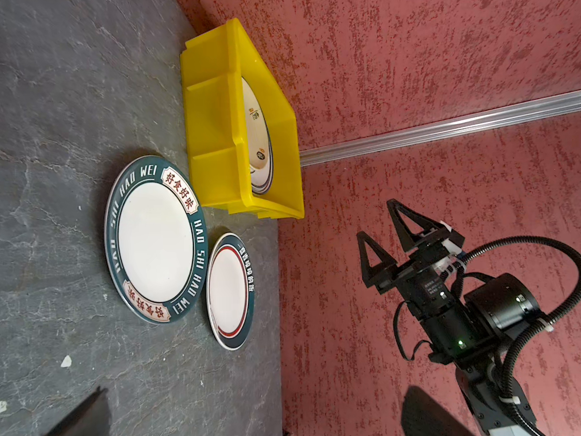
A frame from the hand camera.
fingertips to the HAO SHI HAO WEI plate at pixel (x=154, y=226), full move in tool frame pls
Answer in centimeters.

left 11.6 centimeters; down 6.3 centimeters; forward 26.1 centimeters

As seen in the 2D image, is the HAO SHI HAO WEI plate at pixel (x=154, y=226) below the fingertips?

no

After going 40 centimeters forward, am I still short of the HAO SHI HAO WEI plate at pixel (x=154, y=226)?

no

